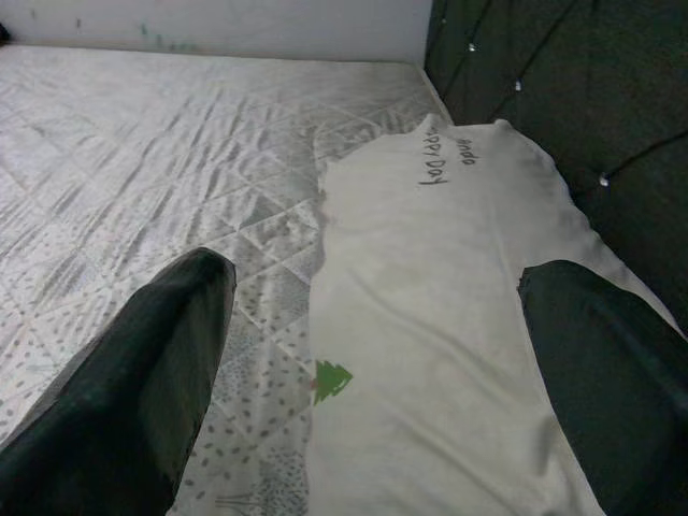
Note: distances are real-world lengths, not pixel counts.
Going straight from pixel (x=426, y=101) to pixel (x=468, y=42) covers 0.208 m.
From the viewpoint of this photo, pixel (x=499, y=382) is 0.311 m away.
From the viewpoint of this photo, pixel (x=426, y=101) is 1.123 m away.
Measured from the camera, the farther of pixel (x=414, y=239) and pixel (x=468, y=42) is pixel (x=468, y=42).
Of pixel (x=483, y=83) and pixel (x=453, y=280), the lower depth value goes to pixel (x=453, y=280).
Pixel (x=259, y=317) has a depth from the camera of 0.555 m.
The distance of pixel (x=414, y=239) from pixel (x=499, y=382) is about 0.168 m.
